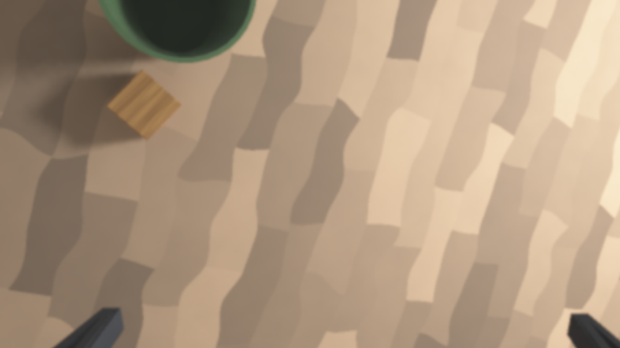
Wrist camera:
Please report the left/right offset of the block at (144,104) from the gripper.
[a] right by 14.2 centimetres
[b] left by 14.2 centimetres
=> [b]
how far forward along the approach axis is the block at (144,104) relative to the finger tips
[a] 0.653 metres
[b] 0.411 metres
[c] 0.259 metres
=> [c]
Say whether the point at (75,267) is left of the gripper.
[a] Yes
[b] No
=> [a]
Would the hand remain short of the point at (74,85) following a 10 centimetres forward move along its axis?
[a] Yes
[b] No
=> [a]
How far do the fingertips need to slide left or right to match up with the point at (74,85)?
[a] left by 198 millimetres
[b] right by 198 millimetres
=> [a]
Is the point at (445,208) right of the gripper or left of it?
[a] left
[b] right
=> [b]
